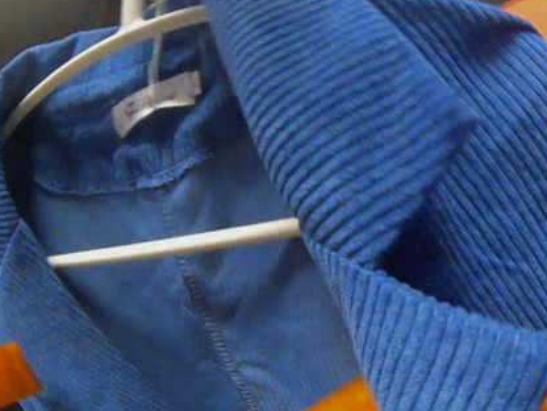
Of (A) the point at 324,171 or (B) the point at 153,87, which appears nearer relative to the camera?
(A) the point at 324,171

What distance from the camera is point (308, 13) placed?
0.350ft

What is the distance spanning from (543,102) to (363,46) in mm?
55

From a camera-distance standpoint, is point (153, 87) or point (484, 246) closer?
point (484, 246)

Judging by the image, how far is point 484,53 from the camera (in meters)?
0.106

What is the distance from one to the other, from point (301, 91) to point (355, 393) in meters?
0.099

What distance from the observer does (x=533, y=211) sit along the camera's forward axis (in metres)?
0.103

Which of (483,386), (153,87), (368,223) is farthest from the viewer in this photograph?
(153,87)

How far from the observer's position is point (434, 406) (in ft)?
0.266

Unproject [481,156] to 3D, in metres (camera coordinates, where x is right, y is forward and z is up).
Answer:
(0.057, 0.105, 0.015)

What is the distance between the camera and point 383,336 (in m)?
0.092

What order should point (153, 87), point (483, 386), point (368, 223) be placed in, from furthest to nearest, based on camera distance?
point (153, 87)
point (368, 223)
point (483, 386)

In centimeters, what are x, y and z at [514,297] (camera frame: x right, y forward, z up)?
(6.7, 10.5, -3.2)

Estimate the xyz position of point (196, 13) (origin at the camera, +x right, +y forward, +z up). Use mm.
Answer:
(-37, 151, 81)

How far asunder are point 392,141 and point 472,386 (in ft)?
0.224

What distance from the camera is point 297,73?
0.341ft

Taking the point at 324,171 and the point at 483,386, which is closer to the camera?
the point at 483,386

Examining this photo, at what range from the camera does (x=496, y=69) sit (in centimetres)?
10.5

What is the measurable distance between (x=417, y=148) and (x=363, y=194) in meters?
0.019

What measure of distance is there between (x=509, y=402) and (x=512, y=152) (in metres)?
0.076

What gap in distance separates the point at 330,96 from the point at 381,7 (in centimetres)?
4.1

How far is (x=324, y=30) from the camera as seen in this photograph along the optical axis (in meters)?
0.104

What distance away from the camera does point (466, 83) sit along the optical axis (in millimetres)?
108
